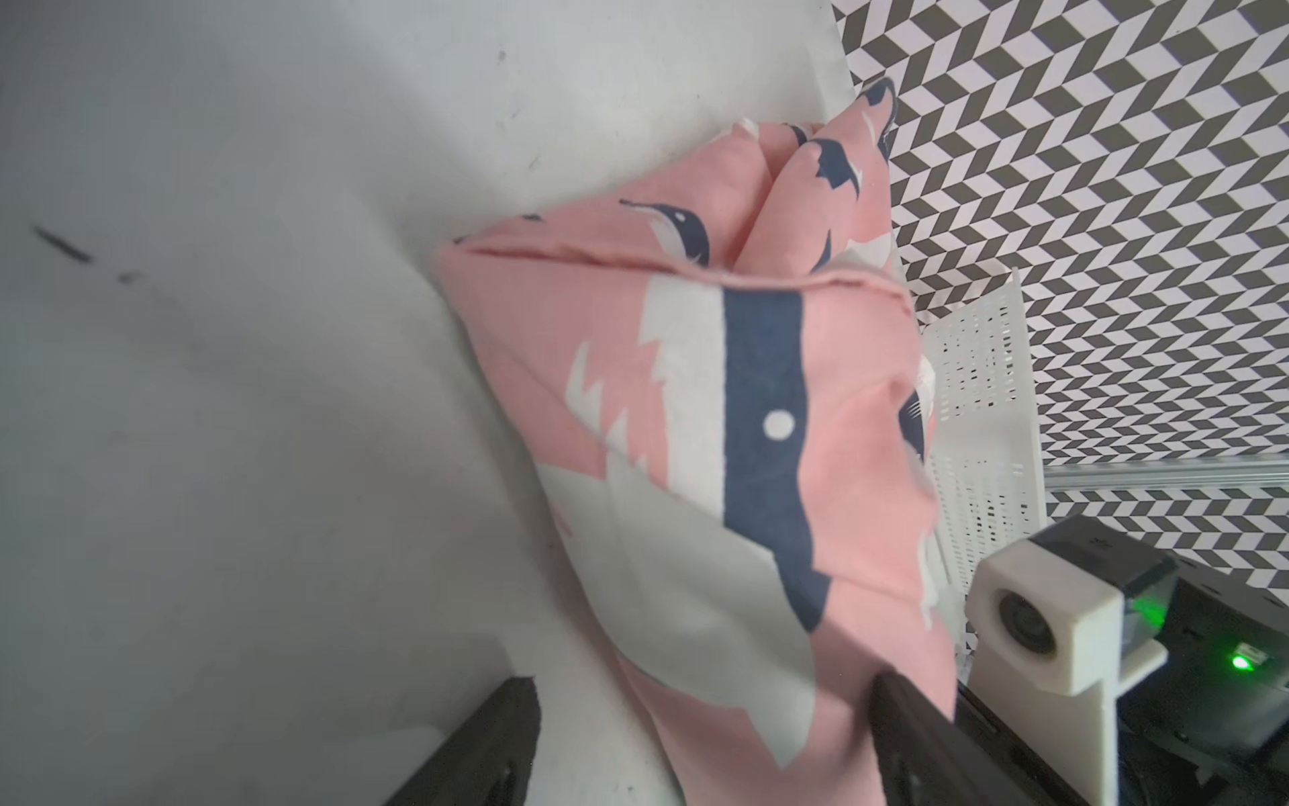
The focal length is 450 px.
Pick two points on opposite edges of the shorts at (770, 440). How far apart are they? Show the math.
Actual span: about 13.0 cm
Edge pixels: (657, 169), (872, 685)
Apparent span = sqrt((872 - 657)^2 + (685 - 169)^2) = 559 px
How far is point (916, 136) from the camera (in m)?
0.436
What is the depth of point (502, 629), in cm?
9.8
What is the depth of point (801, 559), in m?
0.081
